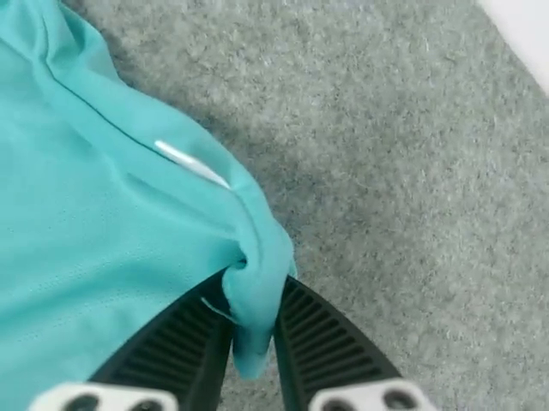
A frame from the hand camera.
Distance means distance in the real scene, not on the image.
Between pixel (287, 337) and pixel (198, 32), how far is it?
Approximately 132 millimetres
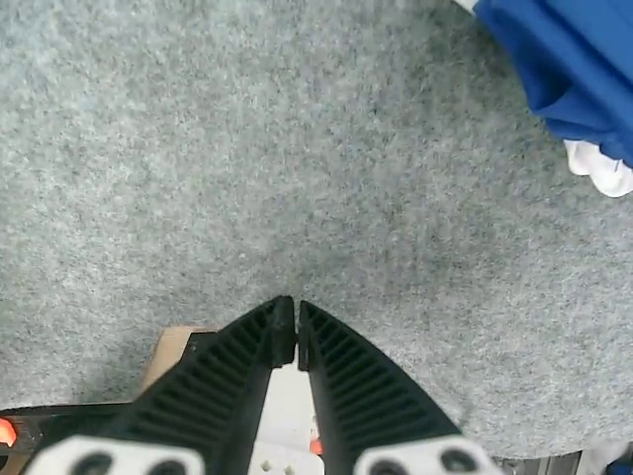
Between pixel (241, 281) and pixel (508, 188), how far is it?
Approximately 127 millimetres
